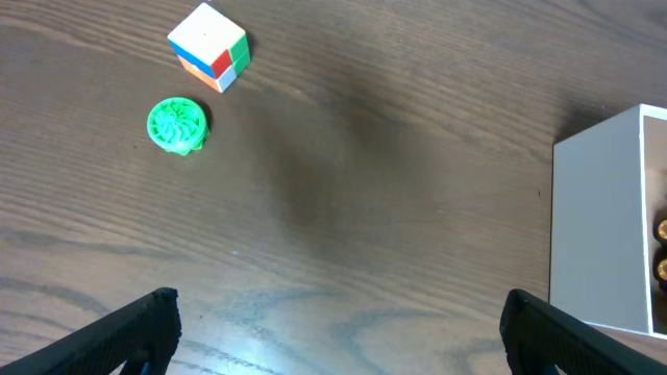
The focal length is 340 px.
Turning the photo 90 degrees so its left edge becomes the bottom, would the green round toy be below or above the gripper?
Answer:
Below.
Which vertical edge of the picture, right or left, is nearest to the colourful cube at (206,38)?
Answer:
Left.
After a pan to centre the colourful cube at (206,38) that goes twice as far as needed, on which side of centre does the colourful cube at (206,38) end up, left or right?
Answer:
Right.
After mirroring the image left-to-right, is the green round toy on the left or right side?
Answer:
Right.
